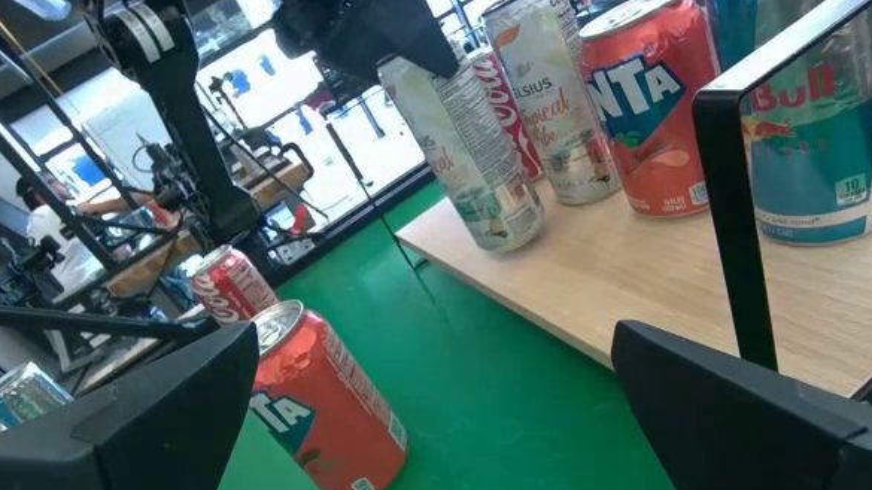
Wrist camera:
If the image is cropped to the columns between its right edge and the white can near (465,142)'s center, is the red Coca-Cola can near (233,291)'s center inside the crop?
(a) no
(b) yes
a
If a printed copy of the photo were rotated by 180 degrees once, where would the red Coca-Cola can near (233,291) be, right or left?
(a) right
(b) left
a
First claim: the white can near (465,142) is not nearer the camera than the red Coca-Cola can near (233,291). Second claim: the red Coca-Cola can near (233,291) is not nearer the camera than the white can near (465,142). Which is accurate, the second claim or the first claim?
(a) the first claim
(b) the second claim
b
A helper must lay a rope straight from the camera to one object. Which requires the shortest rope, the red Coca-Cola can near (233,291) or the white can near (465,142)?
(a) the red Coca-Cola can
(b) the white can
b
